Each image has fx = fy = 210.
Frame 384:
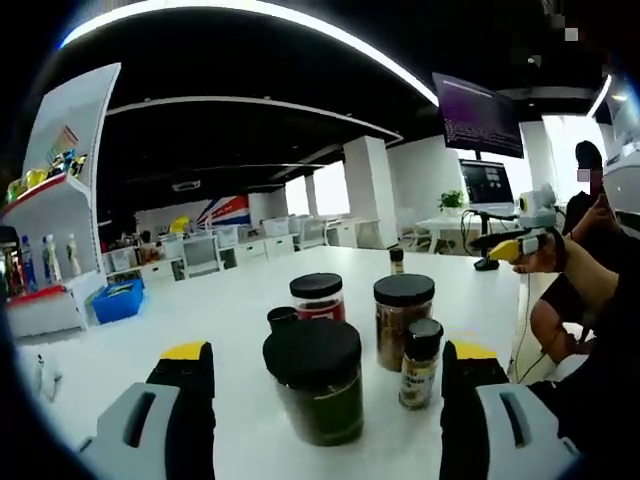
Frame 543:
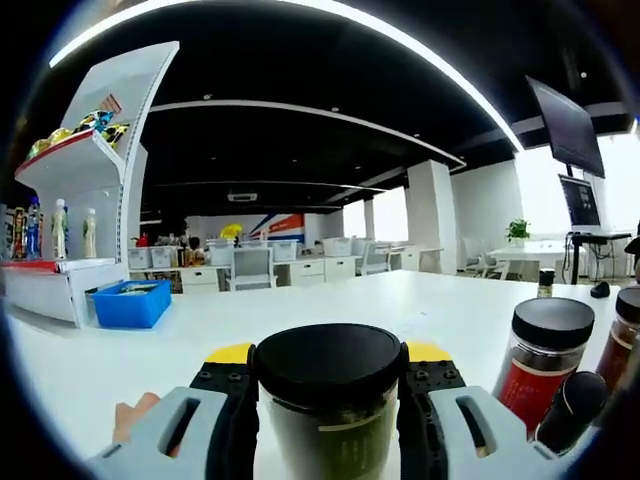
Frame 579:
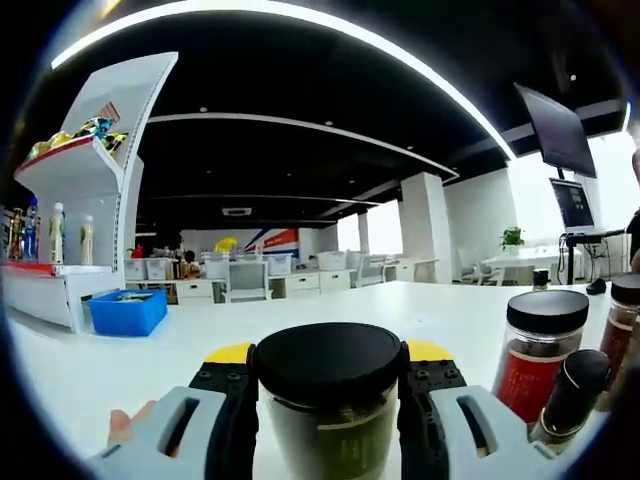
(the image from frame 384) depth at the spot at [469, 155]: 11.5 feet
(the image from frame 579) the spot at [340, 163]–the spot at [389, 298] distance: 11.6 feet
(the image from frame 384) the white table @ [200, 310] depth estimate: 1.7 feet
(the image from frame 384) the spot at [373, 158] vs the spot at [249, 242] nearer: the spot at [249, 242]
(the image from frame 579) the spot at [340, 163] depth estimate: 12.6 feet
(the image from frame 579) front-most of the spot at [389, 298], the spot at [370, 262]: the spot at [389, 298]
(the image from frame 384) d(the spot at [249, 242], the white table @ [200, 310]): 6.6 feet
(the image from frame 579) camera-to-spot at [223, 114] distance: 6.7 feet
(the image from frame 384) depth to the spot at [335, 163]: 18.3 feet
